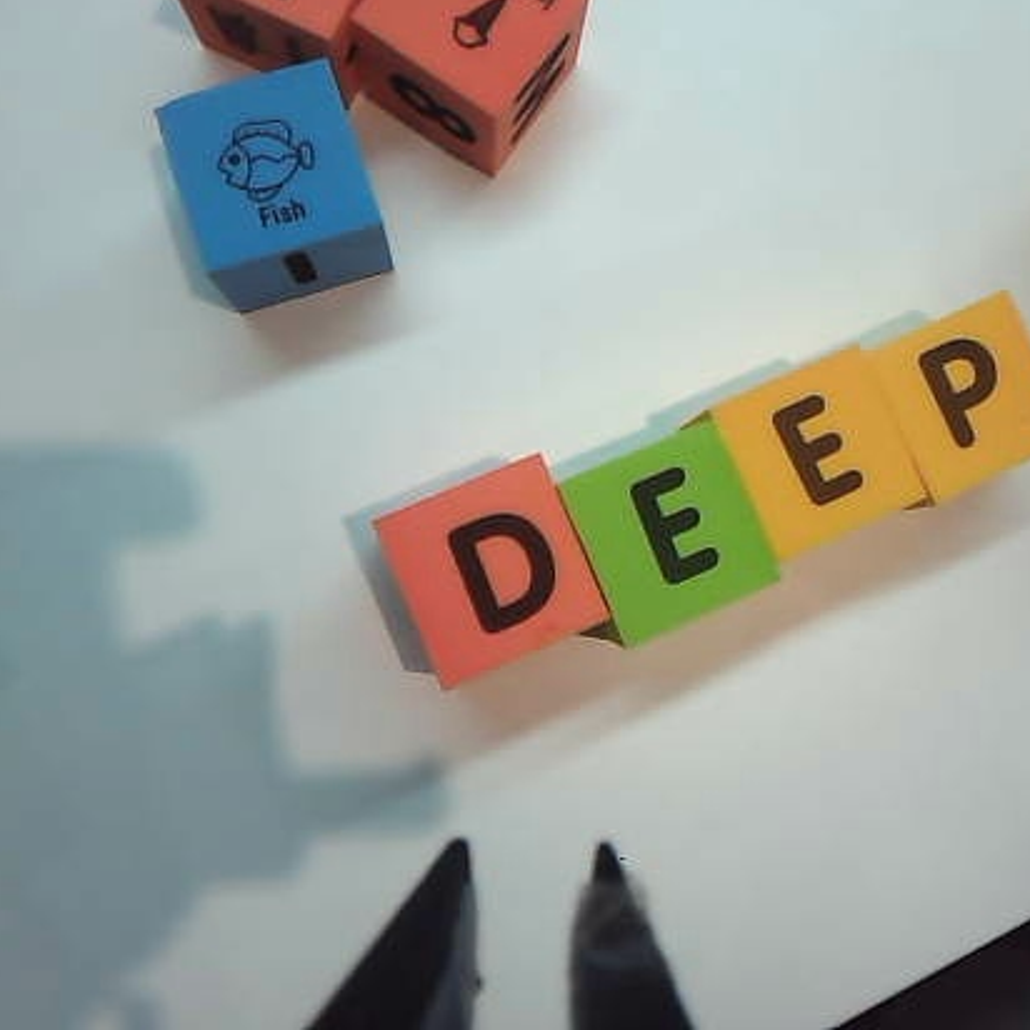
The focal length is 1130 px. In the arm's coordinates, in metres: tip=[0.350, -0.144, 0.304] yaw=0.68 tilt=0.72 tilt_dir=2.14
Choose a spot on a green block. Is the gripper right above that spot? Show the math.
Green block: pixel (666, 523)
Where the gripper would land: (520, 724)
Gap right in the image ≈ 0.039 m
Gap up in the image ≈ 0.059 m
Image right, in the arm's axes = (cos(yaw), sin(yaw)) = (cos(0.68), sin(0.68)) = (0.778, 0.629)
Image up, in the arm's axes = (-sin(yaw), cos(yaw)) = (-0.629, 0.778)
Move = gap right · image right + gap up · image up = 0.039 · (0.778, 0.629) + 0.059 · (-0.629, 0.778) = (-0.007, 0.070) m
New position = tip + move = (0.350, -0.144) + (-0.007, 0.070) = (0.343, -0.074) m
Distance to move = √((-0.007)² + 0.070²) = 0.070 m
Lined up (within 0.02 m)? 0.070 ≥ 0.02, so no
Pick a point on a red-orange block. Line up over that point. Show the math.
Red-orange block: pixel (466, 28)
Where the gripper would land: (520, 724)
Gap right in the image ≈ -0.025 m
Gap up in the image ≈ 0.199 m
Image right, in the arm's axes = (cos(yaw), sin(yaw)) = (cos(0.68), sin(0.68)) = (0.778, 0.629)
Image up, in the arm's axes = (-sin(yaw), cos(yaw)) = (-0.629, 0.778)
Move = gap right · image right + gap up · image up = -0.025 · (0.778, 0.629) + 0.199 · (-0.629, 0.778) = (-0.145, 0.139) m
New position = tip + move = (0.350, -0.144) + (-0.145, 0.139) = (0.205, -0.005) m
Distance to move = √((-0.145)² + 0.139²) = 0.201 m
Lined up before the move (within 0.02 m)? 0.201 ≥ 0.02, so no
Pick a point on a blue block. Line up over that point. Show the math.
Blue block: pixel (266, 161)
Where the gripper would land: (520, 724)
Gap right in the image ≈ -0.077 m
Gap up in the image ≈ 0.154 m
Image right, in the arm's axes = (cos(yaw), sin(yaw)) = (cos(0.68), sin(0.68)) = (0.778, 0.629)
Image up, in the arm's axes = (-sin(yaw), cos(yaw)) = (-0.629, 0.778)
Move = gap right · image right + gap up · image up = -0.077 · (0.778, 0.629) + 0.154 · (-0.629, 0.778) = (-0.157, 0.071) m
New position = tip + move = (0.350, -0.144) + (-0.157, 0.071) = (0.193, -0.073) m
Distance to move = √((-0.157)² + 0.071²) = 0.172 m
Lined up before the move (within 0.02 m)? 0.172 ≥ 0.02, so no
